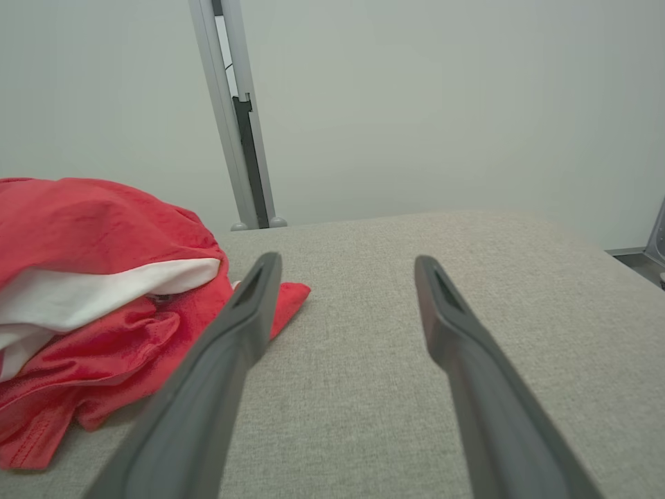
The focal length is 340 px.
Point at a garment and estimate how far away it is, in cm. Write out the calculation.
Position in the image: (80, 238)
Opposite edges: (71, 179), (71, 421)
Span in pixels = 421 - 179 = 242 px
Physical span: about 13.9 cm
Distance = focal length * physical span / span in pixels = 340 * 13.9 / 242 = 19.5 cm
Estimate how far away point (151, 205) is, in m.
0.25
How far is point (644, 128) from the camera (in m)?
0.71
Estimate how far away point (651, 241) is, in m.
0.83
